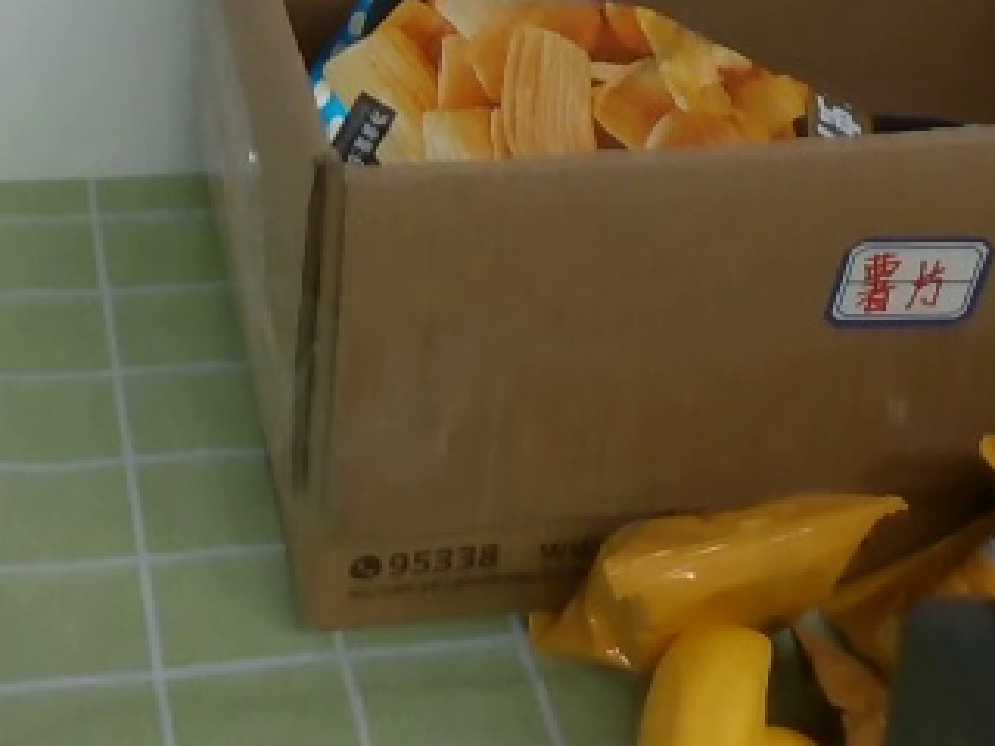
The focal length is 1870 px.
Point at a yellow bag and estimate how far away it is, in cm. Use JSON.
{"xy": [760, 564], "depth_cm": 44.8}
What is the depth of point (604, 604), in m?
0.46
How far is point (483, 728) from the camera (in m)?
0.48
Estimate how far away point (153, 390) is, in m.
0.58
